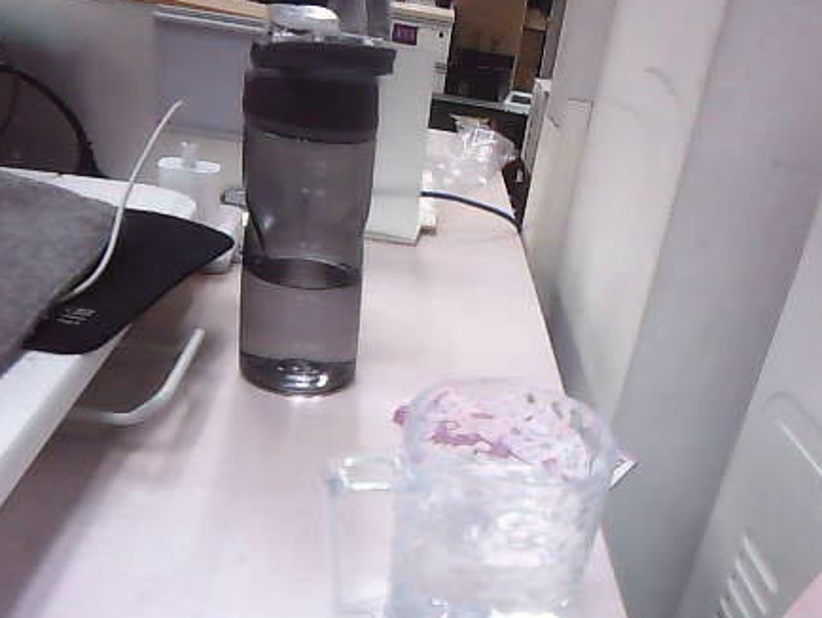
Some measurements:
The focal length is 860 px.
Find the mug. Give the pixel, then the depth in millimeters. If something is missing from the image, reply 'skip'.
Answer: [495, 533], 287 millimetres
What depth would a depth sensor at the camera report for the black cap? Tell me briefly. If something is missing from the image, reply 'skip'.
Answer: The z-distance from the camera to the black cap is 433 millimetres.
